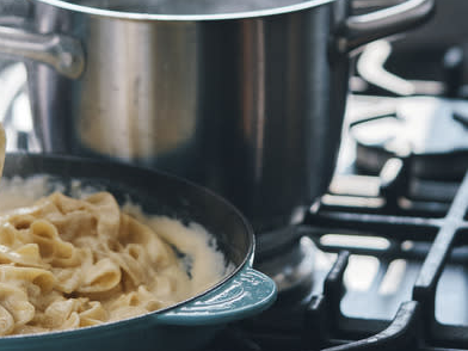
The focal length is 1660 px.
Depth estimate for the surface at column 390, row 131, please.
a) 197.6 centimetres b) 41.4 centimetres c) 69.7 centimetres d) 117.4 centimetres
d

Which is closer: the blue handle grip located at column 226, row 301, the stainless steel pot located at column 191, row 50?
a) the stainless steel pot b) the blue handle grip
b

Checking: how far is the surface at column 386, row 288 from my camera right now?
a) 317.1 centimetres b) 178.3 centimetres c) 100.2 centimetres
c

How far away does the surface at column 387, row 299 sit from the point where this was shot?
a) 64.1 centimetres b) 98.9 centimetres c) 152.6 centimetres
b

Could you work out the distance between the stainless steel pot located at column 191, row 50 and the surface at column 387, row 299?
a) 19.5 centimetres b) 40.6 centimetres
a

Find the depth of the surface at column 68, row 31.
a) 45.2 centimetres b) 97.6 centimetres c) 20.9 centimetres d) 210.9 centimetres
b

